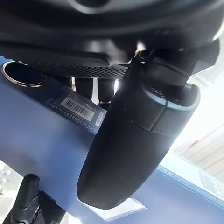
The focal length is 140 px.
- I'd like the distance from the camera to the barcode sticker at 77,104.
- About 10.1 centimeters.
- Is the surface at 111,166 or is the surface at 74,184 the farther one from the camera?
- The surface at 74,184.
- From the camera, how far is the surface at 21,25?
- About 4.1 centimeters.
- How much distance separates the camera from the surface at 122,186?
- About 6.3 centimeters.
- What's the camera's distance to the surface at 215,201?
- About 11.9 centimeters.
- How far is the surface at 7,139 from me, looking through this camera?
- About 14.4 centimeters.
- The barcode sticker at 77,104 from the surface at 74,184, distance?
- About 9.6 centimeters.
